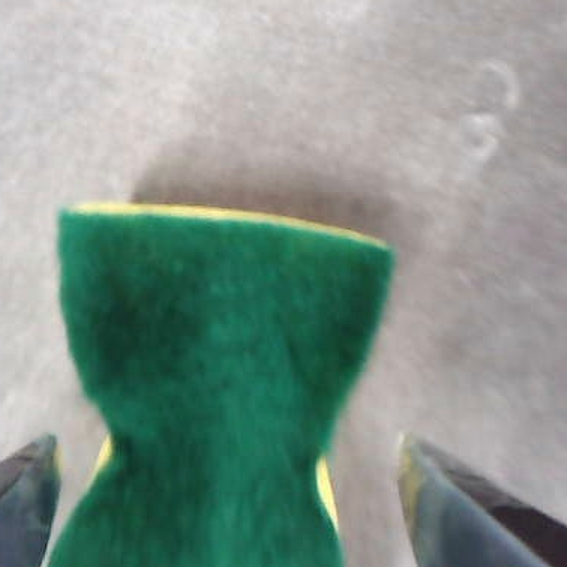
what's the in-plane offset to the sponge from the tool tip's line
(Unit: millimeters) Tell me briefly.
Approximately 2 millimetres to the left and 25 millimetres up.
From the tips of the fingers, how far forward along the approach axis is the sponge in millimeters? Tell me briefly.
Around 6 millimetres to go.
